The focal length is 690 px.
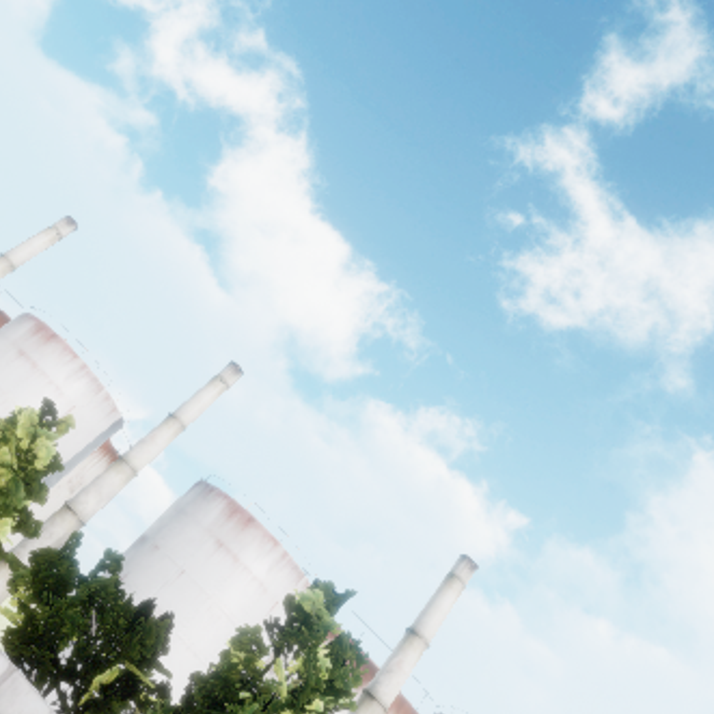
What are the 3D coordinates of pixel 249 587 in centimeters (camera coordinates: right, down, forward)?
(-742, 1555, 5092)

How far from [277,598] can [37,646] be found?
1127 inches

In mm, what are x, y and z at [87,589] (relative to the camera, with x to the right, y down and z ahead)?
(-8965, 7529, 24637)

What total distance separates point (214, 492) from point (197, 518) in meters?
2.25

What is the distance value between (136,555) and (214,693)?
33.4 metres

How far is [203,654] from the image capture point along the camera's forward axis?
4898 cm

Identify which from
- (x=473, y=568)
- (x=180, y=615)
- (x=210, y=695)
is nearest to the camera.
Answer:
(x=210, y=695)

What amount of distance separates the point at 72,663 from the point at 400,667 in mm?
29816

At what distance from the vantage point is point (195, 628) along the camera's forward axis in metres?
49.0

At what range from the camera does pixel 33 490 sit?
24503 mm

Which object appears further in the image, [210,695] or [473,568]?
[473,568]

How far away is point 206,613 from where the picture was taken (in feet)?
162

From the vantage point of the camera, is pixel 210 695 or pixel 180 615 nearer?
pixel 210 695

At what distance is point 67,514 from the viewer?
51304mm

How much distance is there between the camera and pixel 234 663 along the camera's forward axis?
22.7 m

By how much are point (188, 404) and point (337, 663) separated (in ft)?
119

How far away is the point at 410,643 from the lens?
49798mm

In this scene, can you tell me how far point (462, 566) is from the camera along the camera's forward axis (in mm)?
52781

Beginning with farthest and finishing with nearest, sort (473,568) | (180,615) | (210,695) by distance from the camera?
(473,568) → (180,615) → (210,695)

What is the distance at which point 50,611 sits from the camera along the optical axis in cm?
2387

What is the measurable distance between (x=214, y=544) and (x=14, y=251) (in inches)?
1215

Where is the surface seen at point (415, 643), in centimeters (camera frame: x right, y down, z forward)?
(402, 1892, 4979)

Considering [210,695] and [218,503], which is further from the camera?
[218,503]
